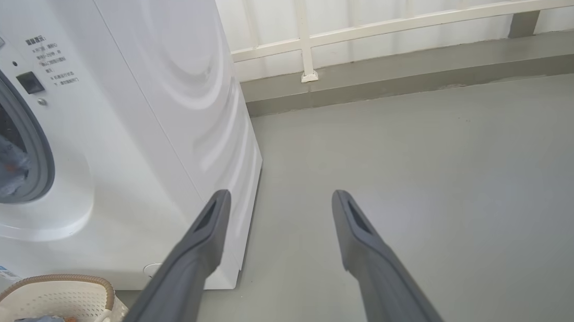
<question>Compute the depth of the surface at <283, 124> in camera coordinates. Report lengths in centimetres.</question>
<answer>98.7cm from the camera.</answer>
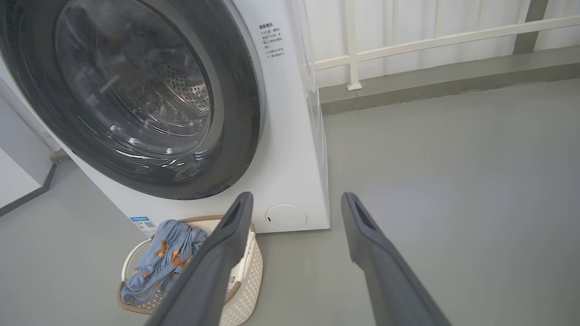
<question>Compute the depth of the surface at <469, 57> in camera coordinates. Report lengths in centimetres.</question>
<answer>112.2cm from the camera.</answer>
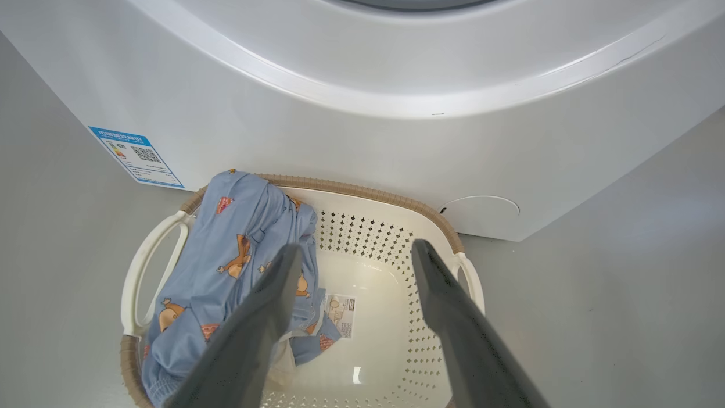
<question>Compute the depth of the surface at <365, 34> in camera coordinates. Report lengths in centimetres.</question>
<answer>20.9cm from the camera.</answer>
